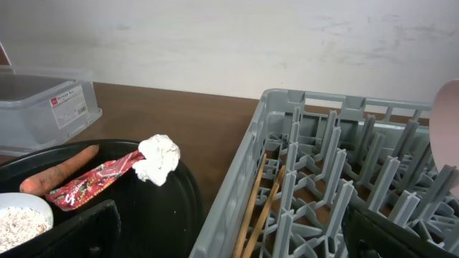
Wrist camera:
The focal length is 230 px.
Input: how far left-right is the wooden chopstick at 244,226 relative to the hand
Output: 1.9 cm to the right
Input: Does the hand have to go higher or lower in its camera image to point at the wooden chopstick at 244,226?
A: down
B: up
Output: A: down
Input: Along the approach vector, what's the offset from the TCP to the wooden chopstick at 244,226?
A: 17.1 cm
B: 11.6 cm
C: 25.1 cm
D: 36.9 cm
Output: B: 11.6 cm
